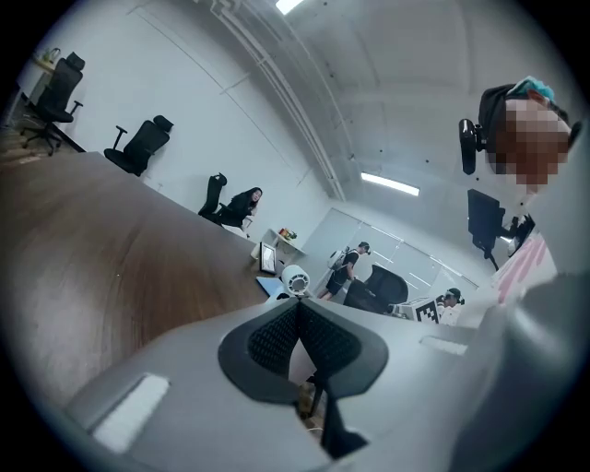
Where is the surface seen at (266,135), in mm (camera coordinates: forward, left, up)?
(2363, 588, 1885)

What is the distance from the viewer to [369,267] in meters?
2.963

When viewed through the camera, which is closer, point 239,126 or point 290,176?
point 239,126

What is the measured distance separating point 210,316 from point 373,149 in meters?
3.893

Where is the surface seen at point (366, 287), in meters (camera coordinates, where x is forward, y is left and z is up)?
(0.787, -0.436, -0.346)

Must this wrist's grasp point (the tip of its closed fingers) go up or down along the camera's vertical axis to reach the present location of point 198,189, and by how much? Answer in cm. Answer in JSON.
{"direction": "up", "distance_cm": 79.0}

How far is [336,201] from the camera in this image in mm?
4251

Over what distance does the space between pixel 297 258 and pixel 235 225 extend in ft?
7.843

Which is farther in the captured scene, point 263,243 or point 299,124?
point 299,124

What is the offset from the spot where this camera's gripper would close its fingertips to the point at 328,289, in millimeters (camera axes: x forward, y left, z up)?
(2569, -638, -1128)

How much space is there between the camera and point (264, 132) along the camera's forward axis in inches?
90.34

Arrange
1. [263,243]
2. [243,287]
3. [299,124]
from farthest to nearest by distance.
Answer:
1. [299,124]
2. [263,243]
3. [243,287]

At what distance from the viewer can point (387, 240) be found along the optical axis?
3002mm

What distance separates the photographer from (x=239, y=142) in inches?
83.12

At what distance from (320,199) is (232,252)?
385.5 cm

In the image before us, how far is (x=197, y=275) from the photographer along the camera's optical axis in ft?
1.015

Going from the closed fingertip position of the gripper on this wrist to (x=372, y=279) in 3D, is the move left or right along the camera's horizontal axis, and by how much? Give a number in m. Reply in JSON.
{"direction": "right", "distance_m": 0.461}

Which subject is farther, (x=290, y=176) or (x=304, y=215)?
(x=304, y=215)

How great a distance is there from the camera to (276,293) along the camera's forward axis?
0.328 m

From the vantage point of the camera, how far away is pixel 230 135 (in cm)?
196.4

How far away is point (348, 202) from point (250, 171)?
2.908 meters

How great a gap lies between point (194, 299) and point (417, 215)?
163.83 inches

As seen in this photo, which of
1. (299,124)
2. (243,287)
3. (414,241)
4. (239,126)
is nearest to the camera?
(243,287)

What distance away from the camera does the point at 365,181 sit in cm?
354.4

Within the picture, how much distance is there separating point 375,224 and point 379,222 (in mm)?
108

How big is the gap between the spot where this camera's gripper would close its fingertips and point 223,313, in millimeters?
265

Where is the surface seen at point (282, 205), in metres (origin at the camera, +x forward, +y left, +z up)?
(3.343, 0.354, 0.667)
